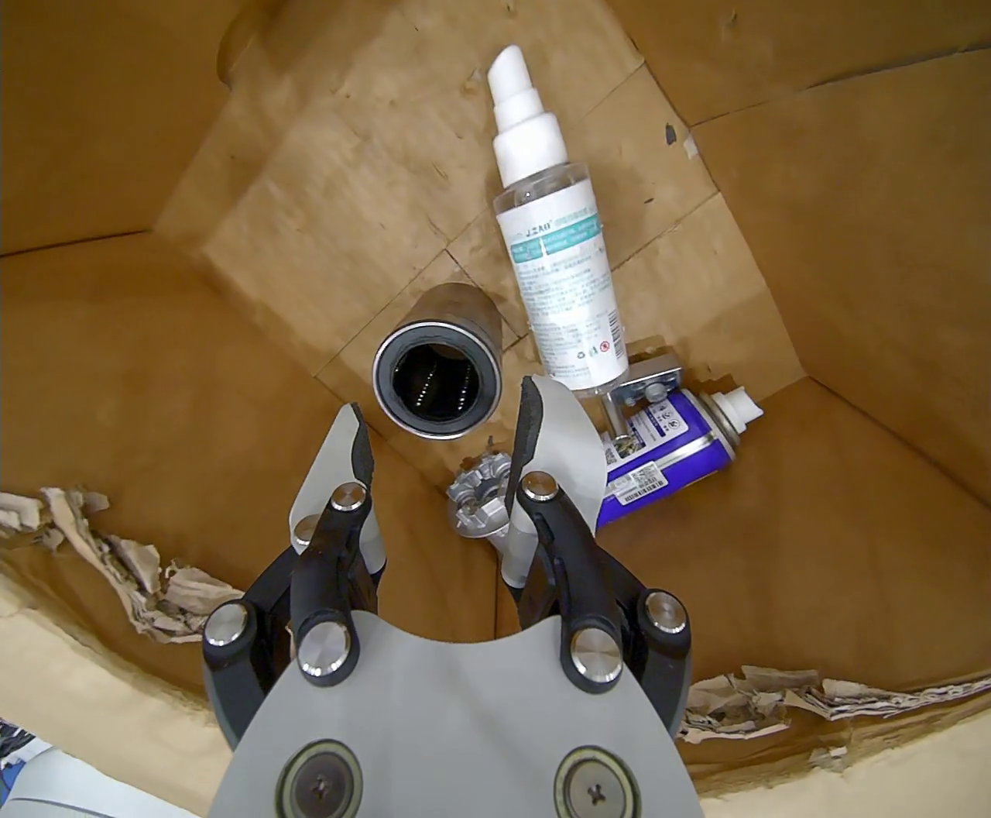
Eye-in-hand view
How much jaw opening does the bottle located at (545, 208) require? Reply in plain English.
roughly 39 millimetres
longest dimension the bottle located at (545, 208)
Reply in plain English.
close to 141 millimetres
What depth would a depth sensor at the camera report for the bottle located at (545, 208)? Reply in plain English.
Close to 139 millimetres.
